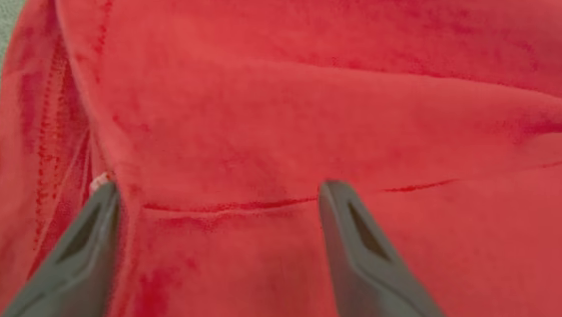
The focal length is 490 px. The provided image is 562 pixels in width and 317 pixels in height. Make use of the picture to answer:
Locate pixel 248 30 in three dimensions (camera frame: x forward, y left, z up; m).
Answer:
(0.151, 0.010, 0.039)

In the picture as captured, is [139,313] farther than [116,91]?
No

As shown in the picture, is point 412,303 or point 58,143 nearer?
point 412,303

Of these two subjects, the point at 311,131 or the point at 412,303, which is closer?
the point at 412,303

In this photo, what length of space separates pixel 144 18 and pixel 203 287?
80 millimetres

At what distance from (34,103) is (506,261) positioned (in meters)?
0.128

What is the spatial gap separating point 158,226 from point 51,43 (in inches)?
2.36

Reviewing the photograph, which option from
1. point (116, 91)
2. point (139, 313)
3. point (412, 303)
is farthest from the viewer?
point (116, 91)

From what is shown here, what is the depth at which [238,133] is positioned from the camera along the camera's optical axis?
0.429 ft

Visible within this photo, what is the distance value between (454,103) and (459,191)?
0.092 ft

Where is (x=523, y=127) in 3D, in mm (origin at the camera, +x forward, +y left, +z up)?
(156, -72, 9)

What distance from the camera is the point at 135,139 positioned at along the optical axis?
4.84 inches

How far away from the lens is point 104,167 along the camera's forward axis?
4.50 inches

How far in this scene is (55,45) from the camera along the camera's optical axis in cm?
12.8

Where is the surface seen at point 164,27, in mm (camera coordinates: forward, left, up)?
(141, 34, 38)

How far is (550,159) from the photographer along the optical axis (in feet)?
0.487

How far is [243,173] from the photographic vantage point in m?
0.128

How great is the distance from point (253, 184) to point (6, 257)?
0.205 feet

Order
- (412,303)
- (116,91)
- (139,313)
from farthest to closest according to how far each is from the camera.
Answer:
1. (116,91)
2. (139,313)
3. (412,303)

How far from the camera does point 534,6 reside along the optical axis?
0.169 metres

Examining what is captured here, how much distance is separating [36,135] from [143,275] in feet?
0.149

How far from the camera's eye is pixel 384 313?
77 mm

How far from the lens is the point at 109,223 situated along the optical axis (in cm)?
9.1
